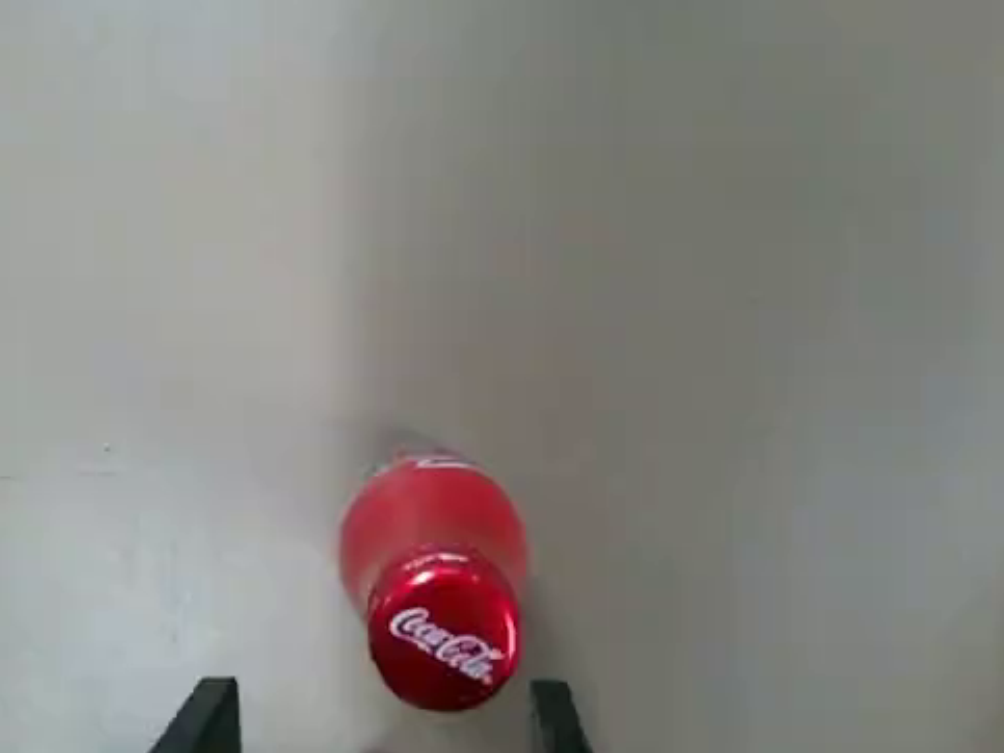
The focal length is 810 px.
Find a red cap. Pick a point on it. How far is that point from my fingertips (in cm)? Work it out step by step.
Where the fingertips would meet: pixel (387, 716), depth ≈ 15.6 cm
Red cap: pixel (441, 610), depth ≈ 14.7 cm
Ahead = object depth − fingertip depth = 14.7 − 15.6 = -0.9 cm
Right of the fingertips ≈ 1.0 cm
Down from the fingertips ≈ -2.2 cm
Distance = √(ahead² + right² + down²) = √((-0.9)² + 1.0² + (-2.2)²) = 2.6 cm
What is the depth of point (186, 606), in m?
0.327
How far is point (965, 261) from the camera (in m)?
0.323
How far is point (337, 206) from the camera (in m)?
0.317
